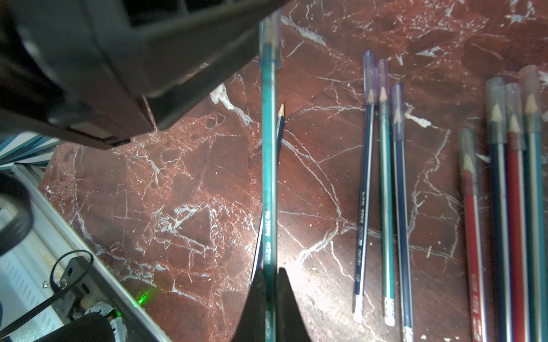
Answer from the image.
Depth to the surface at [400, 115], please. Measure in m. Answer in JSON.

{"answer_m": 0.160}

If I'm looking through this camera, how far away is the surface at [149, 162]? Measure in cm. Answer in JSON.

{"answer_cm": 24.3}

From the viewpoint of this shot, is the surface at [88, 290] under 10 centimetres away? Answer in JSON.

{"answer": false}

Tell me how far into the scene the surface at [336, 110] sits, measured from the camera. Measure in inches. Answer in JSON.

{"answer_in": 7.2}

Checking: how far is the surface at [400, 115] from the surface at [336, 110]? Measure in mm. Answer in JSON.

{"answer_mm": 52}

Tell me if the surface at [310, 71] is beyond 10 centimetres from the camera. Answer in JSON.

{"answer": true}

